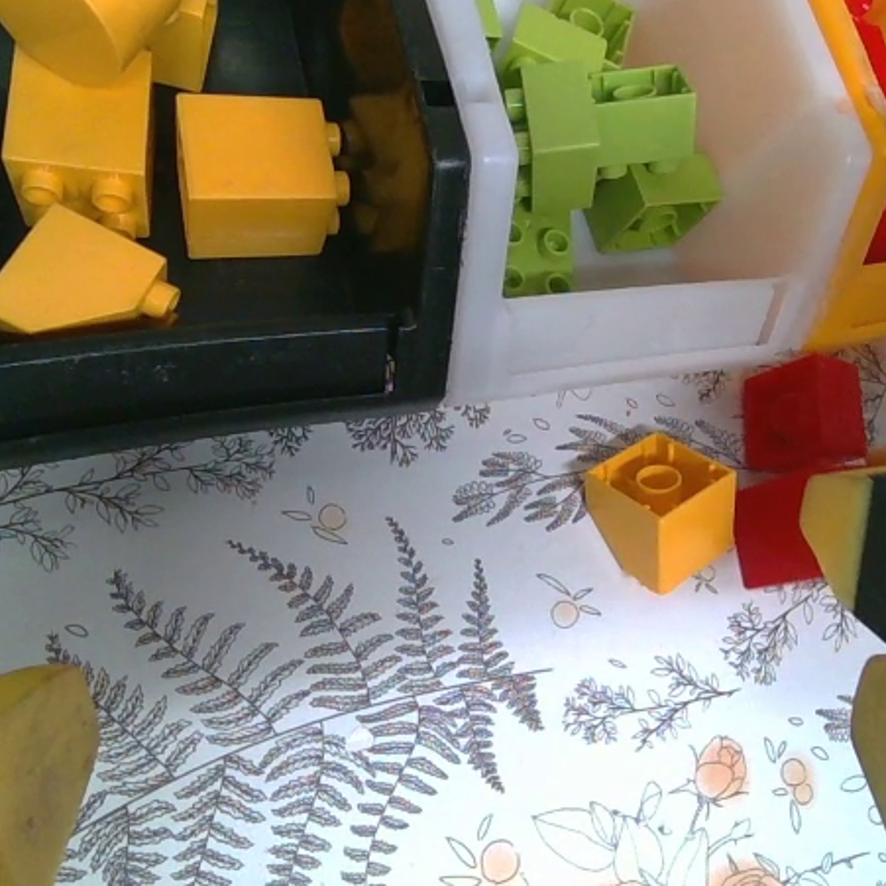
1. From which side of the photo should a sideways-moving cover start so that the red lego at (806, 411) stays visible longer than the orange-yellow lego at (663, 509), right or left?
left
2. If the red lego at (806, 411) were pushed toward the left edge of the photo, would it get horizontally farther from the orange-yellow lego at (663, 509)?
no
